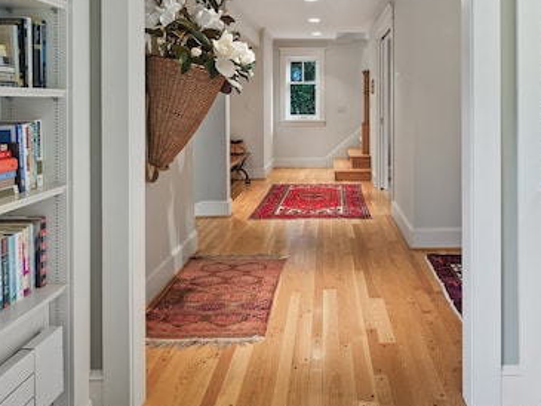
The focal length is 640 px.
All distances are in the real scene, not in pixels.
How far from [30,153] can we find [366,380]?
1596 mm

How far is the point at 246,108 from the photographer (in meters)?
10.5

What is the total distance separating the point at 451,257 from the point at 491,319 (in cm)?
276

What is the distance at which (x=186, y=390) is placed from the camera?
8.90ft

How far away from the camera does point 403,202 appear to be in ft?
19.5

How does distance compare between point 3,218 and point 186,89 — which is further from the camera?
point 186,89

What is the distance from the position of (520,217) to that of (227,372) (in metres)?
1.45

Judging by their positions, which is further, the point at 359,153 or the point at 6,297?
the point at 359,153

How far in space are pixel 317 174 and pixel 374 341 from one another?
327 inches

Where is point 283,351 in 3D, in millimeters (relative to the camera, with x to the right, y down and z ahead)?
(69, 715, 3108)

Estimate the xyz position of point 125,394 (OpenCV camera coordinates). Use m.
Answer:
(-0.52, 0.70, 2.44)

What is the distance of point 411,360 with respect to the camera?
2921mm

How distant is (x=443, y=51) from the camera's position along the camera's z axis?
17.1ft

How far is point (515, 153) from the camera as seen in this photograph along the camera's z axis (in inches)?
88.3

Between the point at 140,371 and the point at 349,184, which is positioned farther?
the point at 349,184

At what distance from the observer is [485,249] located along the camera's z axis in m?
2.27

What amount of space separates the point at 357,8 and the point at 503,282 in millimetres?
6132

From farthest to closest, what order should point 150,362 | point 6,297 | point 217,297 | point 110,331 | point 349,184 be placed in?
point 349,184 > point 217,297 > point 150,362 > point 110,331 > point 6,297

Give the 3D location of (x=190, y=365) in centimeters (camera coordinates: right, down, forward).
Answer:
(-36, 74, 300)

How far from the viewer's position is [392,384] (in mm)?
2664

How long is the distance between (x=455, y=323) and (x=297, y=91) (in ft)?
30.7

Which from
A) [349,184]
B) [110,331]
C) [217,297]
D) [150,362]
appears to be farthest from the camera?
[349,184]

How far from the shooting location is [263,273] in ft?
15.3
